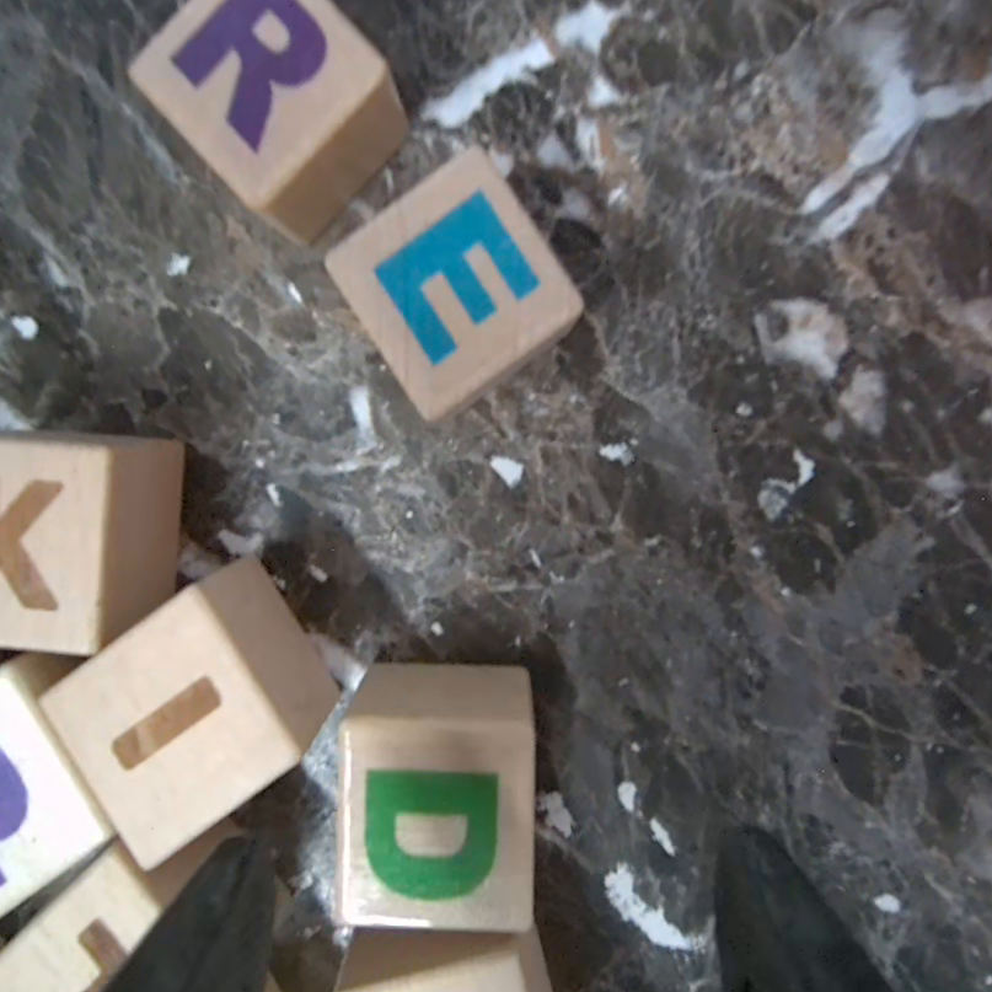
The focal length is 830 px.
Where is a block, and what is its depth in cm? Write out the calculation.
Position in the image: (258, 68)
Endpoints: (203, 159), (350, 23)
Size in the image = √((350 - 203)² + (159 - 23)²) = 200 px
Real size ≈ 2.9 cm
Distance from the camera = focal length · real size / size in the image = 830 · 2.9 / 200 = 12.0 cm
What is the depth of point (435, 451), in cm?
15.4
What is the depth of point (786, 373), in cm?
15.1
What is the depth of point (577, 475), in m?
0.153
